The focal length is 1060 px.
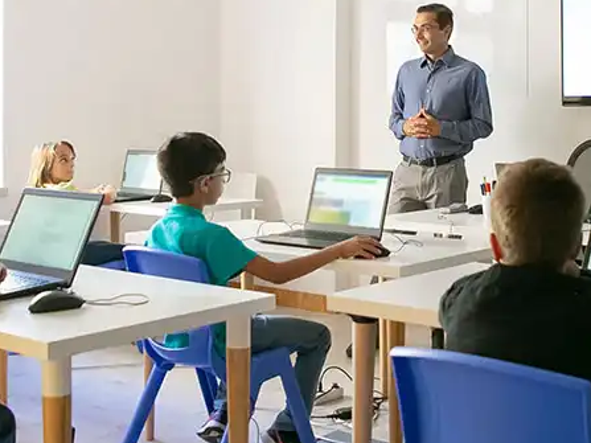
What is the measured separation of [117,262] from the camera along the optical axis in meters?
4.30

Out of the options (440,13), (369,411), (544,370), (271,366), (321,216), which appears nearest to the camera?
(544,370)

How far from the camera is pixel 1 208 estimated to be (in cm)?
542

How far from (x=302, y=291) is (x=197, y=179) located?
3300 mm

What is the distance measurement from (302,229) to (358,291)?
4.35 ft

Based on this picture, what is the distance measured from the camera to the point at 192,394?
4211 millimetres

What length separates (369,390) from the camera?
2359 millimetres

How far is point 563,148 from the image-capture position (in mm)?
5248

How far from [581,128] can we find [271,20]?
208cm

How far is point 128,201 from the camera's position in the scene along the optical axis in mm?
5318

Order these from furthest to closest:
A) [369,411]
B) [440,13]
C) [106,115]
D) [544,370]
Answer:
[106,115] → [440,13] → [369,411] → [544,370]

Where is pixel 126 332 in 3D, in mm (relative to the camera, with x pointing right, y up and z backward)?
(-330, -217, -2065)

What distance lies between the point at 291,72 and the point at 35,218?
3.76m

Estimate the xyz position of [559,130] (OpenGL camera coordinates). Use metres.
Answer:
(1.30, 0.45, -5.24)

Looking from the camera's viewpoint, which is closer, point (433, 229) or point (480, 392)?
point (480, 392)

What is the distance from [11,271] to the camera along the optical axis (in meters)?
2.63

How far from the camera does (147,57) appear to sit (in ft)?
20.3

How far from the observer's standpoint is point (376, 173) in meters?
3.46

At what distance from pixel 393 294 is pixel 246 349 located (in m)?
0.35

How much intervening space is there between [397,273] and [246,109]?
146 inches

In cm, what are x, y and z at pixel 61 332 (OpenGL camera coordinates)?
(-44, -21, -201)

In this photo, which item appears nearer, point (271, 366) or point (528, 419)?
point (528, 419)
